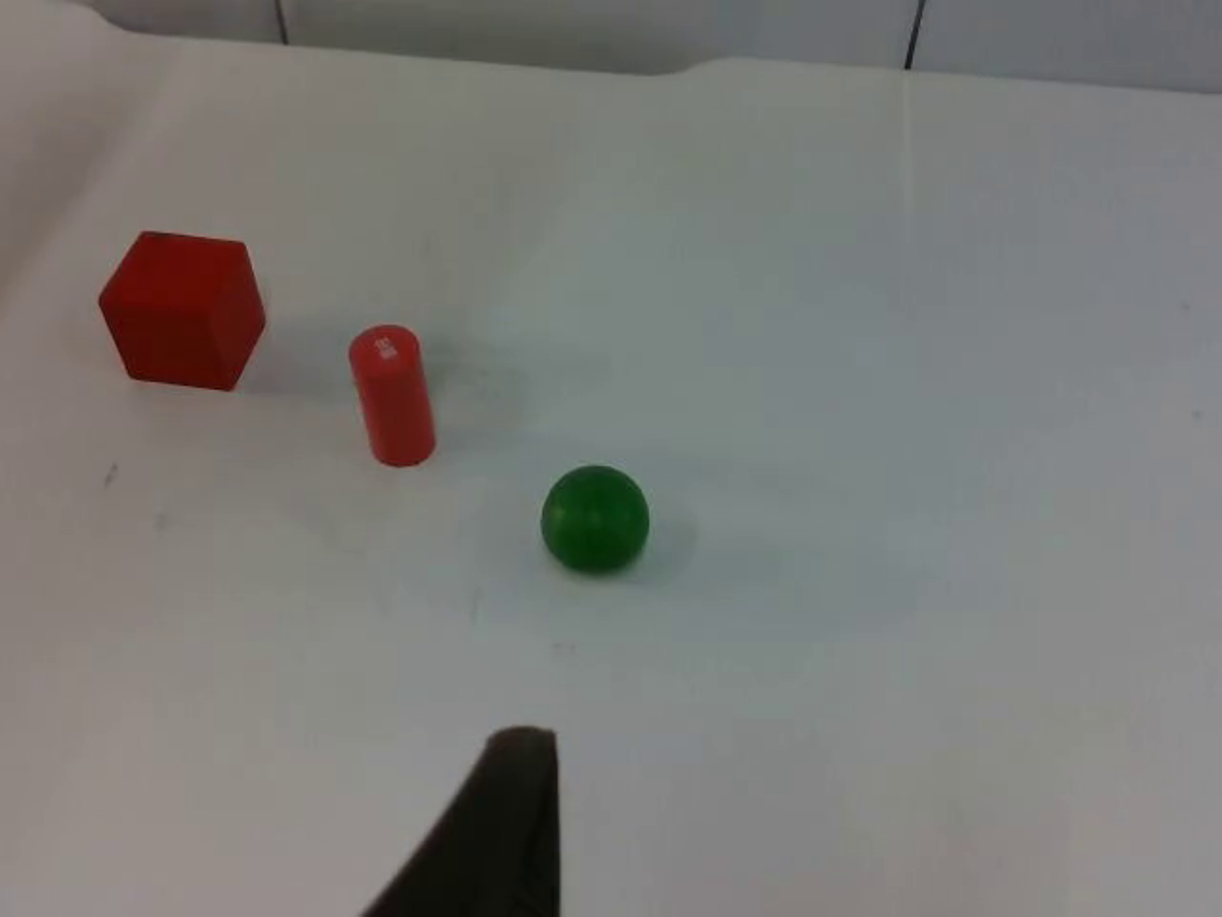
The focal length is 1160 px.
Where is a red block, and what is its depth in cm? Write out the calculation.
Position in the image: (180, 304)
Endpoints: (99, 301), (264, 319)
Apparent size = √((264 − 99)² + (319 − 301)²) = 166 px
Physical size ≈ 7.4 cm
Depth = focal length × physical size / apparent size = 1160 × 7.4 / 166 = 51.7 cm
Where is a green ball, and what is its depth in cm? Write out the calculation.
Position in the image: (596, 511)
Endpoints: (541, 519), (648, 519)
Apparent size = 648 − 541 = 107 px
Physical size ≈ 4.2 cm
Depth = focal length × physical size / apparent size = 1160 × 4.2 / 107 = 45.5 cm
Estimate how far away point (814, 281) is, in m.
0.593
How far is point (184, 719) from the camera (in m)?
0.430
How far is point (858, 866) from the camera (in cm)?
39.5
